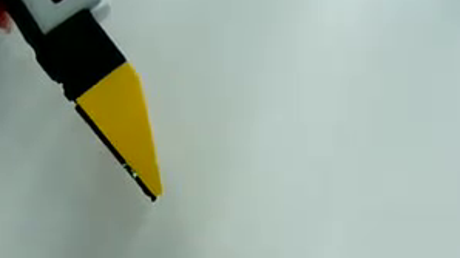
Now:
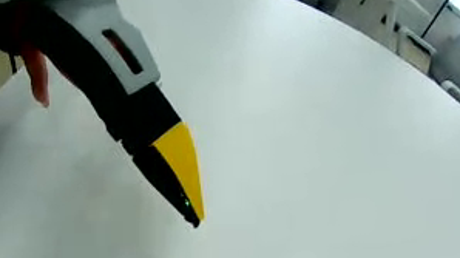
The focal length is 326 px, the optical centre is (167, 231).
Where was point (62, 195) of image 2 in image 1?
[33, 132]
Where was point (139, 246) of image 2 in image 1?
[114, 203]
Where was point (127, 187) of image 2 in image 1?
hidden
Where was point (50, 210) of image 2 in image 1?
[16, 152]
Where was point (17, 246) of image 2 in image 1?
out of view
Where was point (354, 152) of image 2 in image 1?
[431, 105]
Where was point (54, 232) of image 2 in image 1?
[18, 180]
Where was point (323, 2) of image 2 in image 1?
out of view
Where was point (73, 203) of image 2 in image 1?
[43, 142]
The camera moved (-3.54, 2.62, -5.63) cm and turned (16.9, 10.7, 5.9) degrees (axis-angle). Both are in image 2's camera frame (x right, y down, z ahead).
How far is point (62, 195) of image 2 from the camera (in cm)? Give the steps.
Same point in image 1: (33, 132)
Lens distortion: too large to triangulate
Depth ≈ 20.8 cm
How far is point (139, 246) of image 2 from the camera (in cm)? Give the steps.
Same point in image 1: (114, 203)
Lens distortion: small
With the camera's turn undone = (114, 203) rotated by (-16.9, -10.7, -5.9) degrees = (49, 311)
Shift in x = 49 - 139 = -90 px
Pixels from centre = 49 - 167 = -118 px
Depth = (focal length * move right - pixels from centre * move ahead) / shift = (326 * (-3.54) - (-118) * (-5.63)) / (-90) = (-1154.04 - 664.34) / (-90) = -1818.38 / (-90) = 20.2 cm
